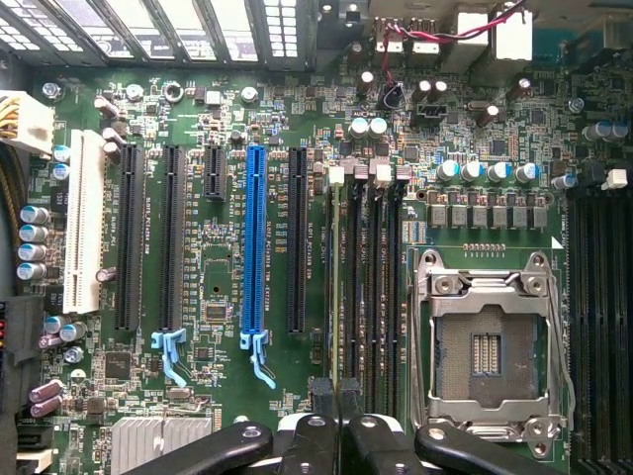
- please estimate depth for the spot at (304, 151)
No need to be exact. Reply in plain English.
- The depth is 19 cm.
- Please compute the straight-line distance between the motherboard at (218, 247) and the spot at (233, 75). No need to be exact. Reply in plain English.
- The distance is about 9 cm.
- Distance of the motherboard at (218, 247) from the lens? No need to be exact. Reply in plain English.
- Around 20 cm.
- How far is the spot at (262, 73) from where the picture was taken? No need to be exact. Reply in plain English.
- Approximately 20 cm.
- Distance, the spot at (278, 92) to the spot at (304, 151)? No need to be exact. Reply in plain English.
- They're about 4 cm apart.
- Tell me the distance from the viewpoint to the spot at (233, 75). No need to be exact. Reply in plain English.
- The camera is 20 cm from the spot at (233, 75).
